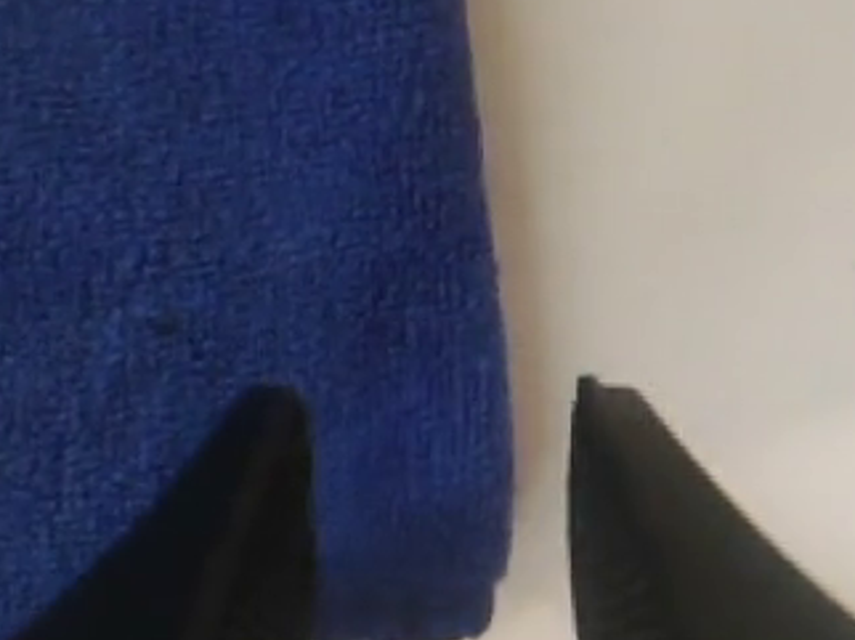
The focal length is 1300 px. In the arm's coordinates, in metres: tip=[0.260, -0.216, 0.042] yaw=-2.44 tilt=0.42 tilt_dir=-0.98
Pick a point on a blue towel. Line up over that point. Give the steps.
Blue towel: pixel (30, 110)
Where the gripper would land: (428, 438)
Offset right in the image: about -0.044 m
Offset up in the image: about 0.036 m
Image right, in the arm's axes = (cos(yaw), sin(yaw)) = (cos(-2.44), sin(-2.44)) = (-0.764, -0.645)
Image up, in the arm's axes = (-sin(yaw), cos(yaw)) = (0.645, -0.764)
Move = offset right * image right + offset up * image up = -0.044 * (-0.764, -0.645) + 0.036 * (0.645, -0.764) = (0.057, 0.001) m
Goal = tip + move = (0.260, -0.216) + (0.057, 0.001) = (0.317, -0.215) m
Distance to move = sqrt(0.057^2 + 0.001^2) = 0.057 m
Lined up before the move (within 0.02 m)? 0.057 >= 0.02, so no
